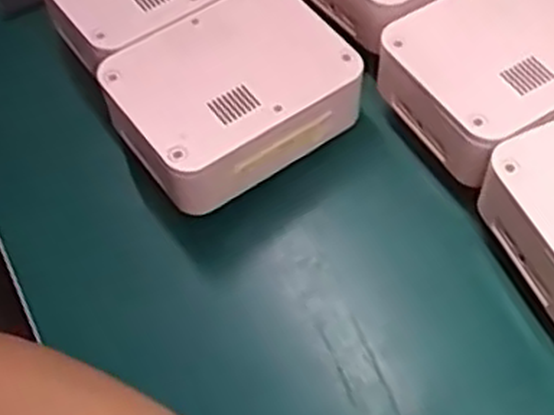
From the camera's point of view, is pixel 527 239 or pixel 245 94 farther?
pixel 245 94

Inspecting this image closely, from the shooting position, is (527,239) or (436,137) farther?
(436,137)

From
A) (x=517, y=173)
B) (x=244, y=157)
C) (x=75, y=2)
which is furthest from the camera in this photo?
(x=75, y=2)

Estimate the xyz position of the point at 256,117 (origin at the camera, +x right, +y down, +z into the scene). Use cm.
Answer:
(-1.1, -4.8, 44.3)

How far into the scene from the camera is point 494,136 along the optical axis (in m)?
0.413

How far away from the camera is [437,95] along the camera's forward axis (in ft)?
1.391

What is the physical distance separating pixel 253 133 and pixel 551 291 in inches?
6.74

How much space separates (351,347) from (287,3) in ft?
0.696

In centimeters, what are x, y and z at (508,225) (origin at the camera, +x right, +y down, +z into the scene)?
(11.6, 0.9, 41.4)

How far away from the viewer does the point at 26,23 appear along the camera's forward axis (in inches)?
22.80

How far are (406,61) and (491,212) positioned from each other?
0.094 meters

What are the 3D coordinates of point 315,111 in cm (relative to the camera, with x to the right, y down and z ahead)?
(2.1, -5.3, 45.9)

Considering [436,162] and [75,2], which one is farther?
[75,2]

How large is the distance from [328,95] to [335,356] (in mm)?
140

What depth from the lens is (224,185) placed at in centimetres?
44.8

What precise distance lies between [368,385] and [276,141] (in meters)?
0.138

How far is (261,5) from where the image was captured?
50.1cm

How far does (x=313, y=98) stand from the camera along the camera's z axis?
45.5cm

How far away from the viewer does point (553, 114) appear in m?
0.417

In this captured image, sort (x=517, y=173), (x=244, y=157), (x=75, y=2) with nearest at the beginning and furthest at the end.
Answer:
(x=517, y=173), (x=244, y=157), (x=75, y=2)

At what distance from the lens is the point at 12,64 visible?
62.3 cm

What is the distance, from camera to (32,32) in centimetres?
58.1

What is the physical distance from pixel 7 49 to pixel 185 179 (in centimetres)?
25.1
